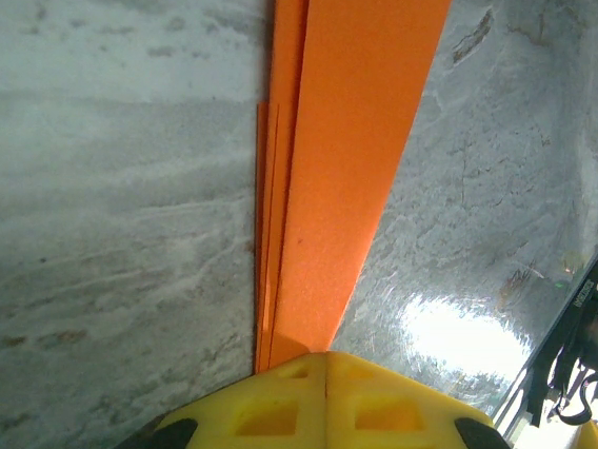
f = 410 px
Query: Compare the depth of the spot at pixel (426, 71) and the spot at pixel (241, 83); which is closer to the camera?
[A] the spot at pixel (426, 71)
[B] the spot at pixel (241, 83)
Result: B
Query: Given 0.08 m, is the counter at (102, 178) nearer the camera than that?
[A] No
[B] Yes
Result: B
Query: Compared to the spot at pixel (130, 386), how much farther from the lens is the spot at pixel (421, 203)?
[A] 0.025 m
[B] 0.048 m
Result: B
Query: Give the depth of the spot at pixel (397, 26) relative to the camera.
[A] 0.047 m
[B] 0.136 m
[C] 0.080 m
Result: C
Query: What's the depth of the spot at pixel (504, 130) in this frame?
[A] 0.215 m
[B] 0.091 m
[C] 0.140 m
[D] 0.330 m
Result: C
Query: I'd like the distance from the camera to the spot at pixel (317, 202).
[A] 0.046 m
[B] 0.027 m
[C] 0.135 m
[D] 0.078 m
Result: D
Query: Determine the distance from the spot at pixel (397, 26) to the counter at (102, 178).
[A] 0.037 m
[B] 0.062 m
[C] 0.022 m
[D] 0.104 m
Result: B
